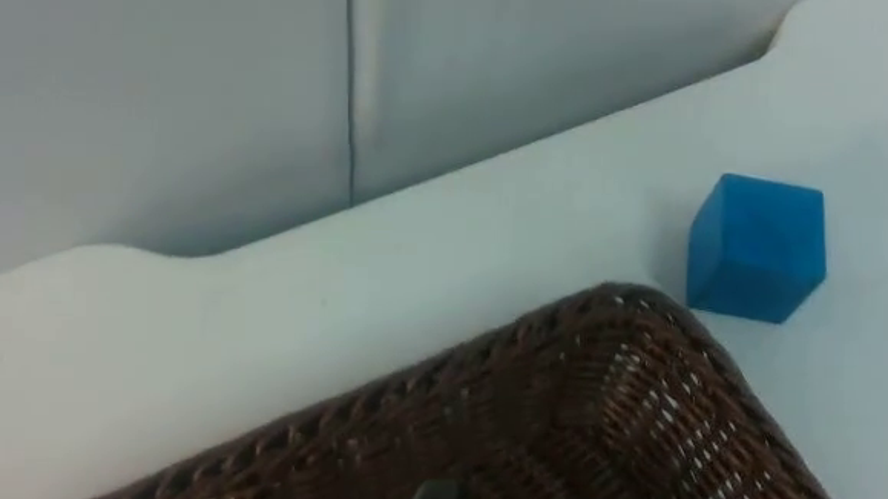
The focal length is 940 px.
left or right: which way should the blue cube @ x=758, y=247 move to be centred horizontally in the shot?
left
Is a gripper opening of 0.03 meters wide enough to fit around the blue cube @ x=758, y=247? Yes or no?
no
